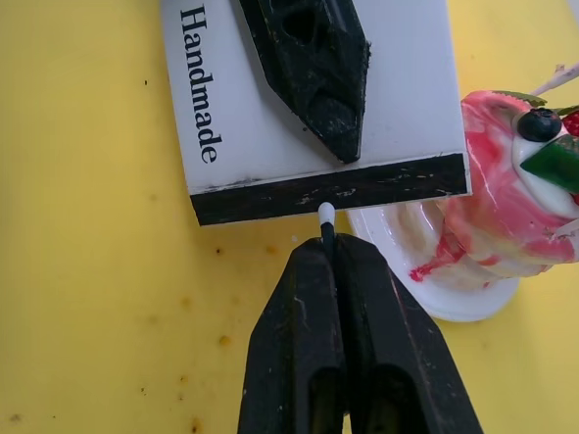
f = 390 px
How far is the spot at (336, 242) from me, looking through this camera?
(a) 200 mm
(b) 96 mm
b
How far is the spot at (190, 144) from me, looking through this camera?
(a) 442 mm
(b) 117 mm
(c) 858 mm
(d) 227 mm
b
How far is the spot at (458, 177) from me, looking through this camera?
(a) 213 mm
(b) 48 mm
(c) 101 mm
c
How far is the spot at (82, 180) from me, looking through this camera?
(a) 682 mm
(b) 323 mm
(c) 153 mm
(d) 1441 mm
c
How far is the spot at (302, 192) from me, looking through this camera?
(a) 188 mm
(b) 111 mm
b
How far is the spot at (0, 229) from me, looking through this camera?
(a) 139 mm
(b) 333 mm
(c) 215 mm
a
